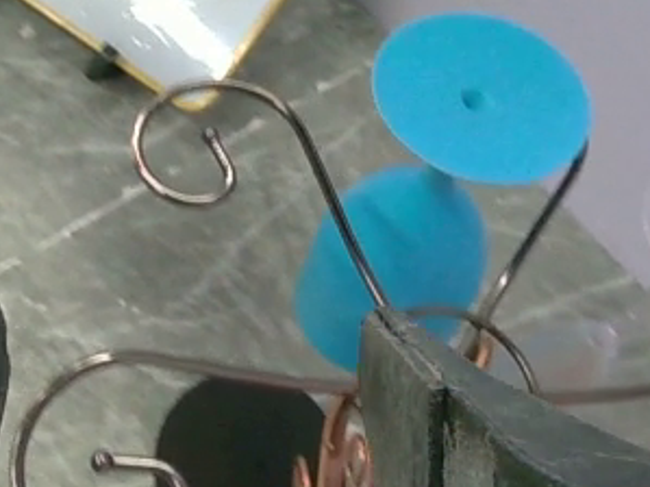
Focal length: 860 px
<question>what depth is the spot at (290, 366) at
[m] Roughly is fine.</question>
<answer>About 0.60 meters.</answer>
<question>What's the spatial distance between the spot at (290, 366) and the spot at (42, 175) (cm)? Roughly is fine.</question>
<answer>About 23 centimeters.</answer>
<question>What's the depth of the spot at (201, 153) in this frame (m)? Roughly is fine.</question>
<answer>About 0.67 meters.</answer>
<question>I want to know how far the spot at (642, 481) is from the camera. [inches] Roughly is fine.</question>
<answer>About 3 inches.</answer>
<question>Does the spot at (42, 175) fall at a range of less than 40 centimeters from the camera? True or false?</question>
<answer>False.</answer>
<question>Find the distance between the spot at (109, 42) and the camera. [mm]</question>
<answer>About 659 millimeters.</answer>
